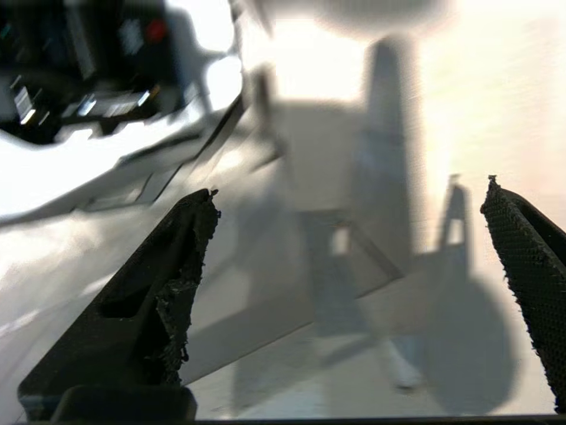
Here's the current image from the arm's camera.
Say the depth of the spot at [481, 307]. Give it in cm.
16.7 cm.
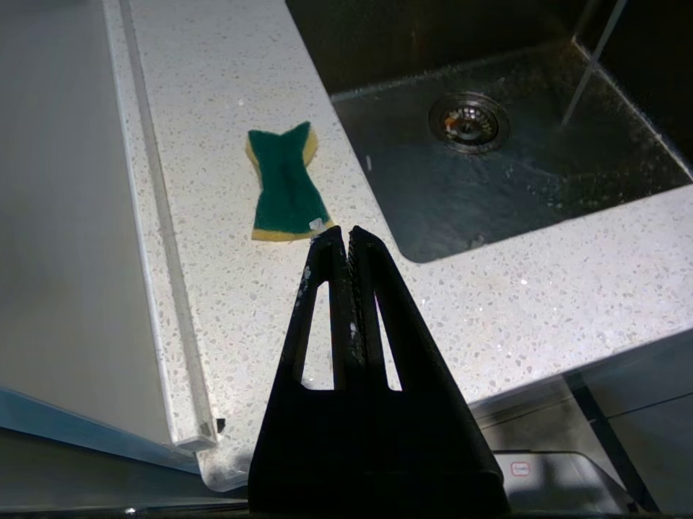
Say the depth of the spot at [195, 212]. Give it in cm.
36.8 cm.
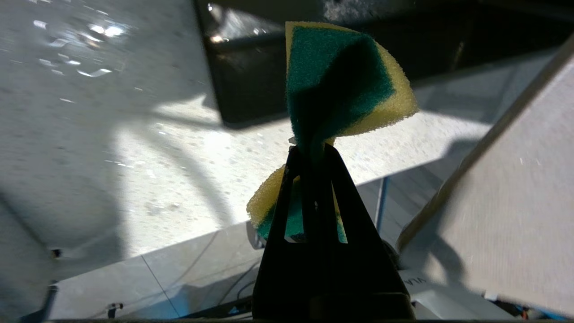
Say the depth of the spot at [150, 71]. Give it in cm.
19.6 cm.
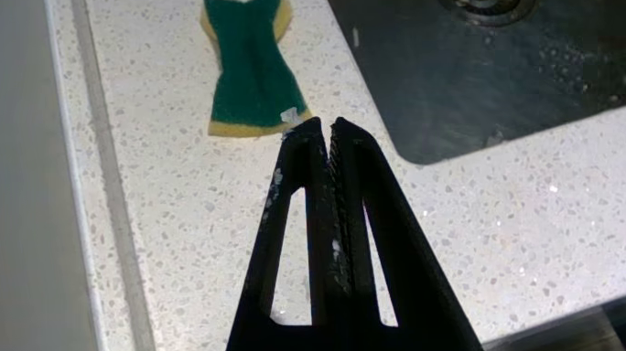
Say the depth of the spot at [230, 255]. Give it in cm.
32.5 cm.
